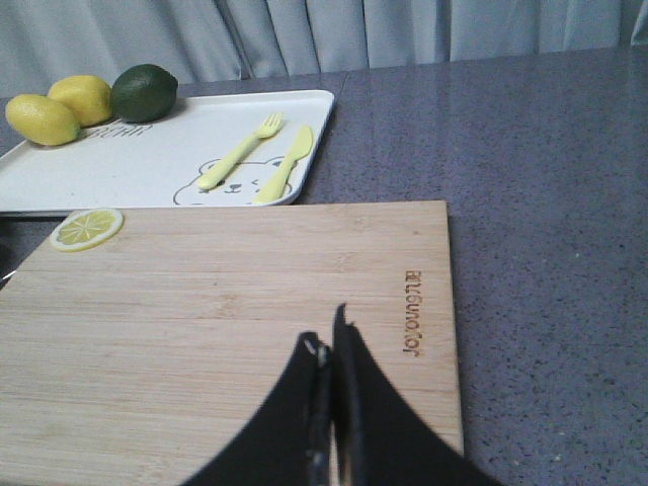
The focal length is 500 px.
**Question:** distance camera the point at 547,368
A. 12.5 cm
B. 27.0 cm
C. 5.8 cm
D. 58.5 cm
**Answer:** B

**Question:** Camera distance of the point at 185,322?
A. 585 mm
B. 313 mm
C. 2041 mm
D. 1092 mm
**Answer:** B

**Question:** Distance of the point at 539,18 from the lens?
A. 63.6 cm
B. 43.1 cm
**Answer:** A

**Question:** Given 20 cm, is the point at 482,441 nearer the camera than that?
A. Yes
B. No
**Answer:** B

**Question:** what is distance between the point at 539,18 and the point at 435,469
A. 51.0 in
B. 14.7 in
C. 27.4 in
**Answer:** C

